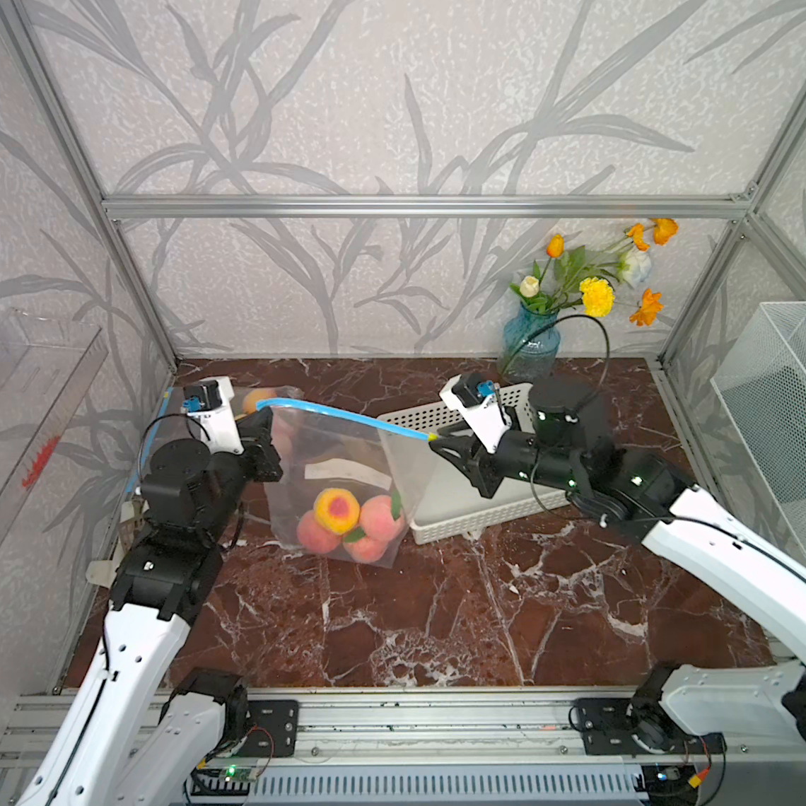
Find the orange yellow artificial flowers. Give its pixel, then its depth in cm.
(587, 281), 94.6 cm
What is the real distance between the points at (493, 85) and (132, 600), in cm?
87.1
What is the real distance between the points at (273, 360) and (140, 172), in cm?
46.9
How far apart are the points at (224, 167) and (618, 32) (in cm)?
66.7
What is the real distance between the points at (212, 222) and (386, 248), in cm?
34.1
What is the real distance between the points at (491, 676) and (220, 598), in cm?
46.0
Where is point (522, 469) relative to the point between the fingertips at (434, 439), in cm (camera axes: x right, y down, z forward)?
9.1, 2.7, -10.4
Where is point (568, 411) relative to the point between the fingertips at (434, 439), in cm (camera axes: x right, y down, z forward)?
11.5, -3.9, -18.4
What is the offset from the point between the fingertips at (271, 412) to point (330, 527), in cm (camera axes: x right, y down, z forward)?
6.6, 18.4, 11.7
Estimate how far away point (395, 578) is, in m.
0.895
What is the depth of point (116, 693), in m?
0.436
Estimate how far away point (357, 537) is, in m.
0.857
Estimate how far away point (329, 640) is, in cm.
83.6
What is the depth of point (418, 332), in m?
1.226
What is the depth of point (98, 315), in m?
0.996
